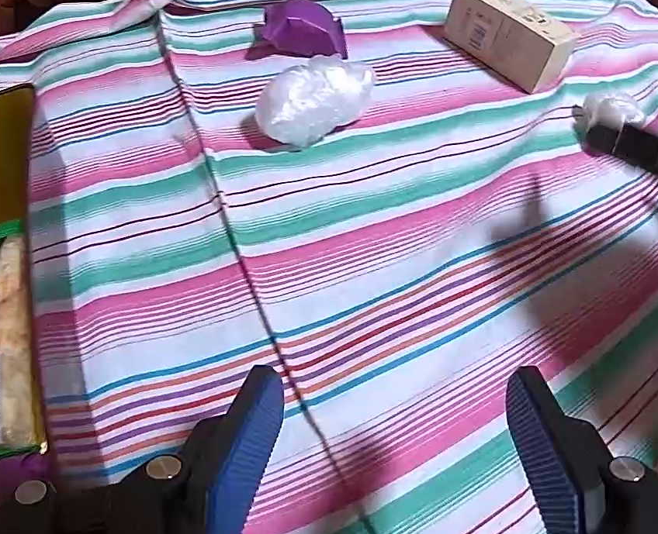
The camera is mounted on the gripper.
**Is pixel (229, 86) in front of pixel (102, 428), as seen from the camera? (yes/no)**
no

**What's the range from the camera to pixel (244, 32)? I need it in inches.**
about 12.8in

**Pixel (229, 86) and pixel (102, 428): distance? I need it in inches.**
about 8.5in

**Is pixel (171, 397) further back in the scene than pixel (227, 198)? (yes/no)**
no

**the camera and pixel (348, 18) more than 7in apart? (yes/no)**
yes

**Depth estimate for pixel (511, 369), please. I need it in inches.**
about 7.5in

